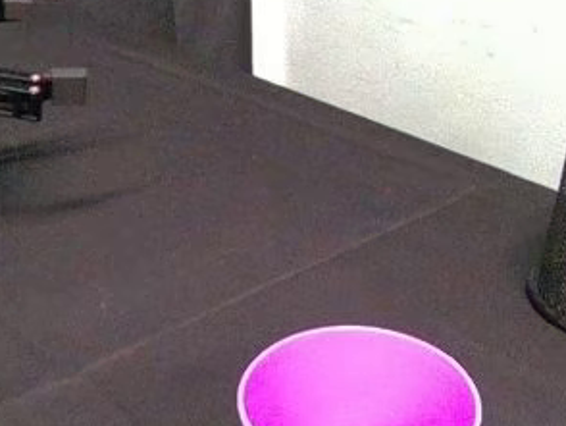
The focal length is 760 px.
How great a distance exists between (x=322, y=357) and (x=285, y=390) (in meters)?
0.01

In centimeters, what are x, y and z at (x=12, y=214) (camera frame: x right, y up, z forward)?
(-16.7, -0.1, 46.7)

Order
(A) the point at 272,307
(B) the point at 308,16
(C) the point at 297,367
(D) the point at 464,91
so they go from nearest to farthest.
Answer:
(C) the point at 297,367, (A) the point at 272,307, (D) the point at 464,91, (B) the point at 308,16

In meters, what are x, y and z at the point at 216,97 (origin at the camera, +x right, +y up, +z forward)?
(-0.059, 0.101, 0.678)

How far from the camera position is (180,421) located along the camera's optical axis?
305 mm

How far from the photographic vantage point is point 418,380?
21.9 cm

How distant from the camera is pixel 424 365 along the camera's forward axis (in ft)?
0.71

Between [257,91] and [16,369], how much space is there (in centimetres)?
41.0

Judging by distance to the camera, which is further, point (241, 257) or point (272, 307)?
point (241, 257)

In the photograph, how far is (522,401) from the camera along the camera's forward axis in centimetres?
32.0

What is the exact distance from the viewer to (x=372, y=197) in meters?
0.50

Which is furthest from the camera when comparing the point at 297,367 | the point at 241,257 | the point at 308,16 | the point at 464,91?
the point at 308,16

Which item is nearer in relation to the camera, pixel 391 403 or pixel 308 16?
pixel 391 403

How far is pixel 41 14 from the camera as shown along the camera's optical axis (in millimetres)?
904

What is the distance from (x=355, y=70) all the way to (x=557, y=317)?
70.2 cm

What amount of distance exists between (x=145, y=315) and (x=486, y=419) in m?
0.17

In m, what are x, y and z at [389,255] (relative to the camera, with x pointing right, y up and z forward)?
(0.061, -0.025, 0.433)

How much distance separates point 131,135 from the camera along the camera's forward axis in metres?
0.59

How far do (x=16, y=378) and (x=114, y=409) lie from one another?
51 mm

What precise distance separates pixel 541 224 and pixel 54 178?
0.32 m

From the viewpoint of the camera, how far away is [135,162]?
54.3cm

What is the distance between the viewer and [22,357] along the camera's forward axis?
34.0cm

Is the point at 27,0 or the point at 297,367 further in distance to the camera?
the point at 27,0
